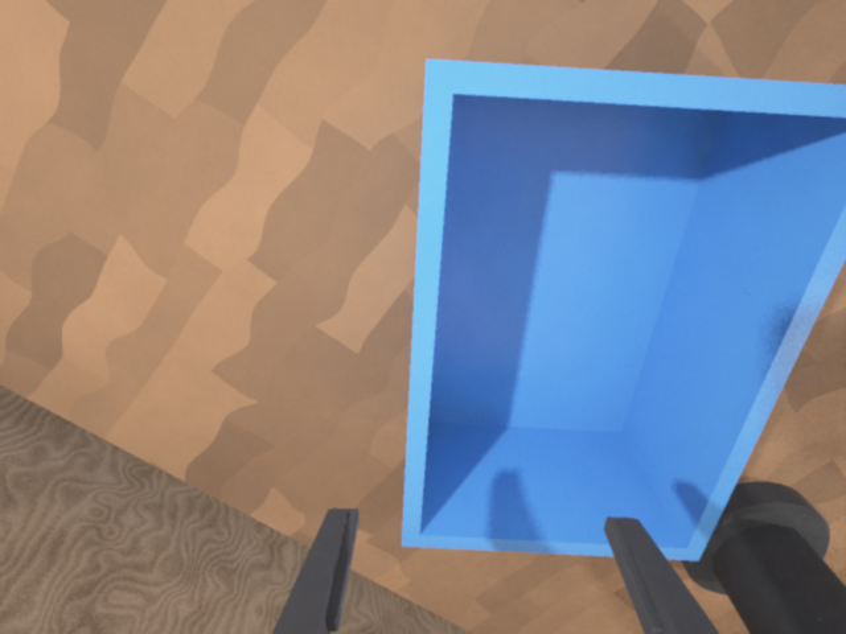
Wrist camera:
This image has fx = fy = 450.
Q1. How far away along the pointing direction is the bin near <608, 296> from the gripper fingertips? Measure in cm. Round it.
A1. 13

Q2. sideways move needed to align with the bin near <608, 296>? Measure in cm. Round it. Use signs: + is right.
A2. 8

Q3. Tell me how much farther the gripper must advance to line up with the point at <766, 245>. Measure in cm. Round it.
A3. 8

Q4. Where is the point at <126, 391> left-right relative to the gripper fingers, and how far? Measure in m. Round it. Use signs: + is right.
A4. -0.19

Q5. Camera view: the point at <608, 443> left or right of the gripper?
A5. right

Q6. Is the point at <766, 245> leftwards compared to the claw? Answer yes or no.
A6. No

